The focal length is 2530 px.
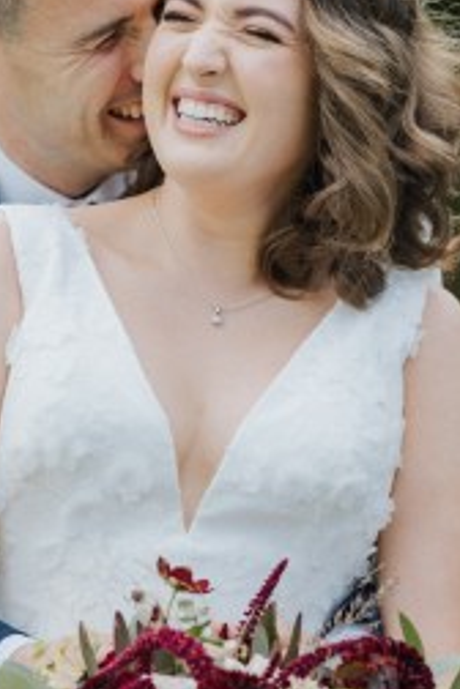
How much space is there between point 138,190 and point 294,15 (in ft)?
1.44

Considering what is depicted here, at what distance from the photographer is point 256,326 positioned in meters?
3.06

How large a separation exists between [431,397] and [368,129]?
1.08 ft

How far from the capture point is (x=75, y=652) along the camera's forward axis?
2.68m

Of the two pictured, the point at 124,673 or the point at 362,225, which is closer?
the point at 124,673

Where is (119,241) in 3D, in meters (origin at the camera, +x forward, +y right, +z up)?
(3.11, -0.14, 0.12)

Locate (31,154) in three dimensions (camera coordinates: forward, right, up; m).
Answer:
(3.38, -0.26, 0.25)

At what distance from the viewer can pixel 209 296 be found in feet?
10.1

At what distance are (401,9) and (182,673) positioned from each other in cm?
90

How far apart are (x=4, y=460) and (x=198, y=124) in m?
0.45

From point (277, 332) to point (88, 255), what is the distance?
0.80 ft

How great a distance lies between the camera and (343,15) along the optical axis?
2.97 metres

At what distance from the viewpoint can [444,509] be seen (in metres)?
3.01

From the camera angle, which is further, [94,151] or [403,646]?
[94,151]

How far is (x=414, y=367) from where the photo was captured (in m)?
3.06

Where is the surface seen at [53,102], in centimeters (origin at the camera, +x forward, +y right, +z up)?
(333, -23, 32)

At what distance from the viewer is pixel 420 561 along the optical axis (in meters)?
3.00

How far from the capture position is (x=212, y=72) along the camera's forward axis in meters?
2.95

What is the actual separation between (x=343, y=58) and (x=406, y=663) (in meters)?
0.73

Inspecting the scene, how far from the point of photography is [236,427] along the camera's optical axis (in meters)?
2.97

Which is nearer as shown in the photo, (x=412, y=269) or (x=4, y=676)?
(x=4, y=676)
